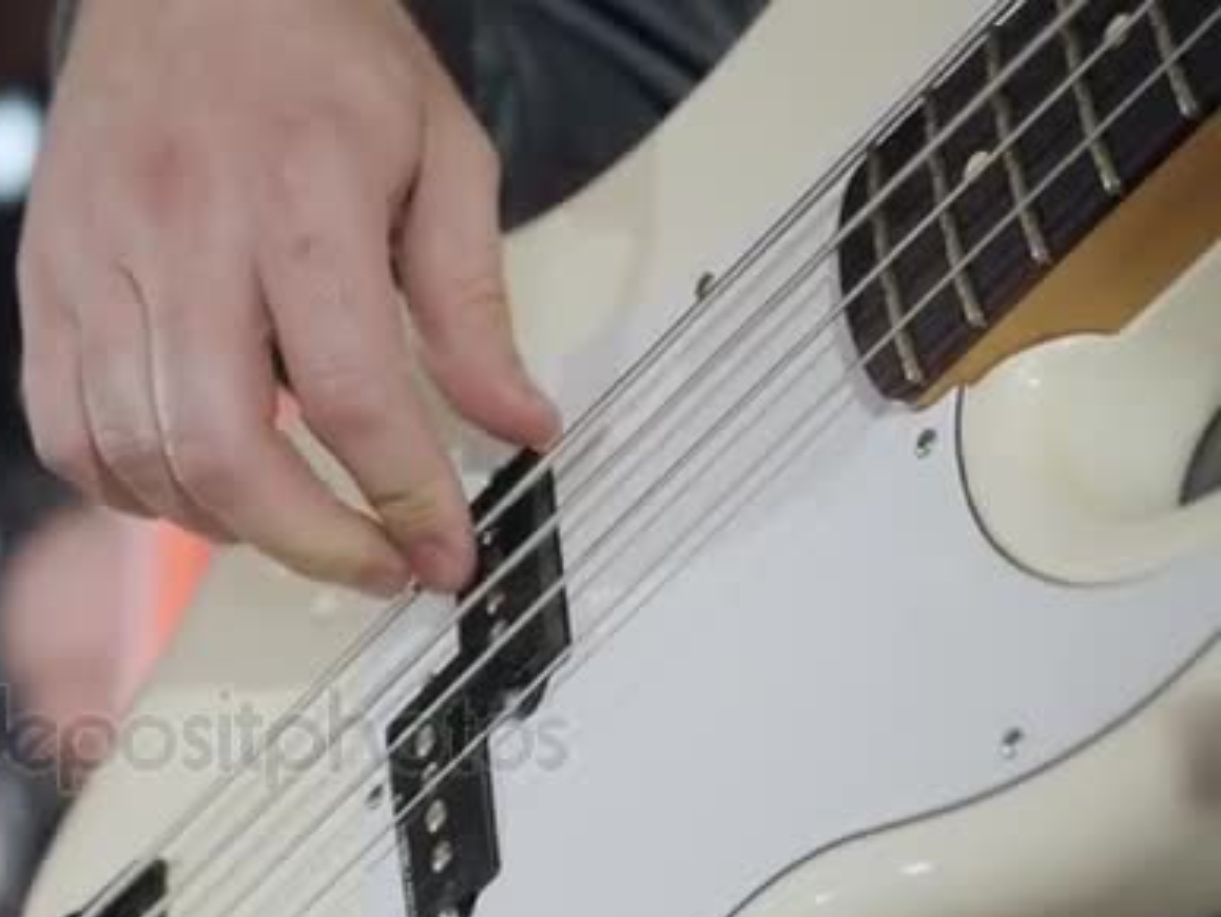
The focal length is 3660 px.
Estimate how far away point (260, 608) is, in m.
0.99
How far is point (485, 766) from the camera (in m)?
0.90
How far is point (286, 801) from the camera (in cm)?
94.6
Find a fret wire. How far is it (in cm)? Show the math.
Location: (890, 279)
Edges: (868, 153), (912, 384)
Apparent size = √((912 − 868)² + (384 − 153)²) = 235 px
True size ≈ 5.5 cm
Depth = focal length × true size ÷ apparent size = 3660 × 5.5 ÷ 235 = 85.7 cm
